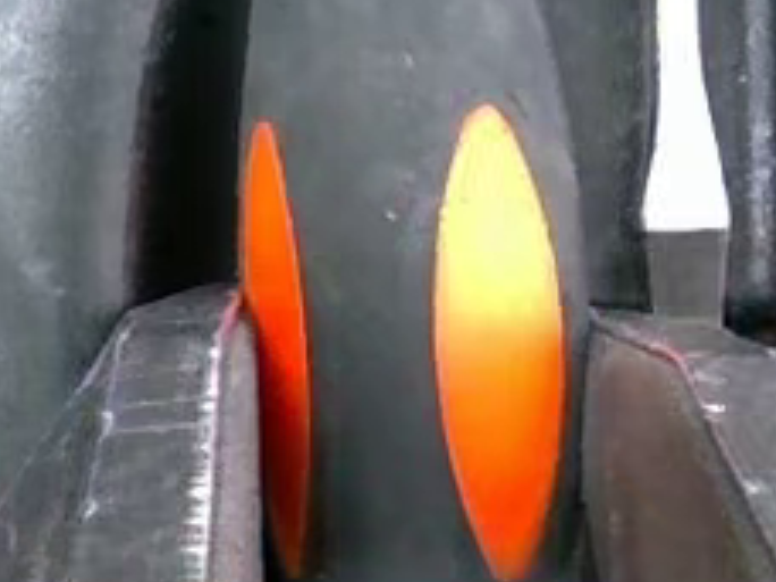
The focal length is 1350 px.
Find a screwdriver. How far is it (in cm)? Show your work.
Location: (389, 175)
Edge pixels: (241, 111), (561, 93)
Apparent span = sqrt((561 - 241)**2 + (111 - 93)**2) = 321 px
True span ~ 2.3 cm
Depth = focal length * true span / apparent span = 1350 * 2.3 / 321 = 9.7 cm
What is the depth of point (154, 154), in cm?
10.0
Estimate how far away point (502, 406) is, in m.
0.092
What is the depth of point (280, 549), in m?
0.097
